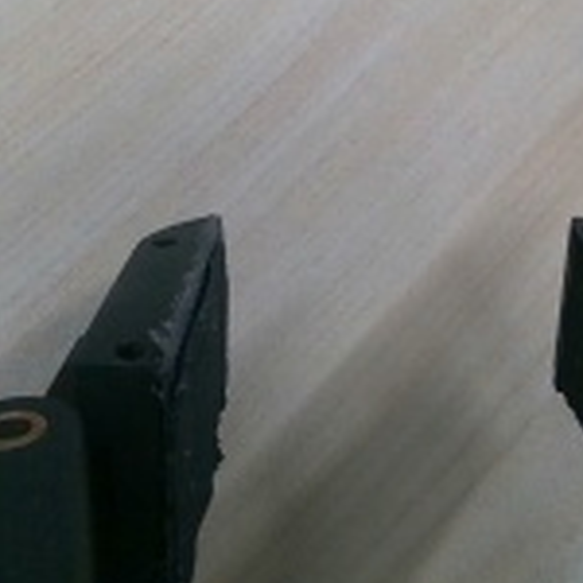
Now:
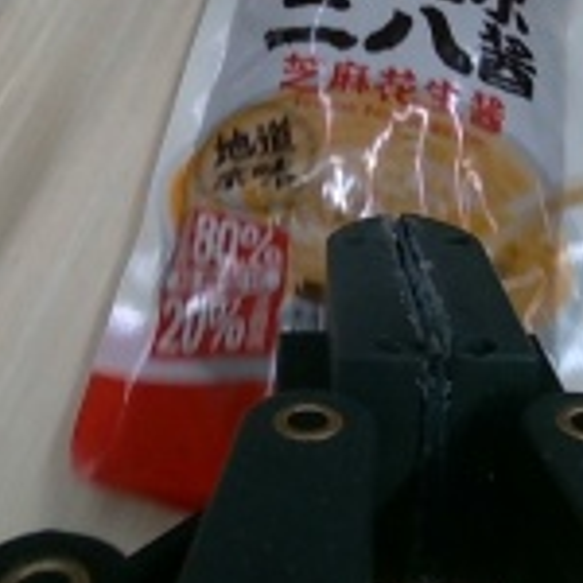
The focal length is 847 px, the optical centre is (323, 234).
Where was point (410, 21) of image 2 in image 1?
out of view
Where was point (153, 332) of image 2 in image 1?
out of view
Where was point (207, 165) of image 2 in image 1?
out of view
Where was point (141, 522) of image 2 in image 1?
out of view
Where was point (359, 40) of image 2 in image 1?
out of view
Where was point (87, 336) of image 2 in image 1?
out of view
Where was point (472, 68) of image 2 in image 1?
out of view
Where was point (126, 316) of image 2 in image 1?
out of view
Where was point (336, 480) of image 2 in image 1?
on the gripper
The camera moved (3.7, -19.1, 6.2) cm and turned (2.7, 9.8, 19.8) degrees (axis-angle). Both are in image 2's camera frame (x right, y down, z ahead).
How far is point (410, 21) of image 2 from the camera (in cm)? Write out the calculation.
Match in image 1: out of view, so can't triangulate
Estimated depth: about 17.4 cm
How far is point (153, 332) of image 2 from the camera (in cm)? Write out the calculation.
Match in image 1: out of view, so can't triangulate
Estimated depth: about 15.1 cm
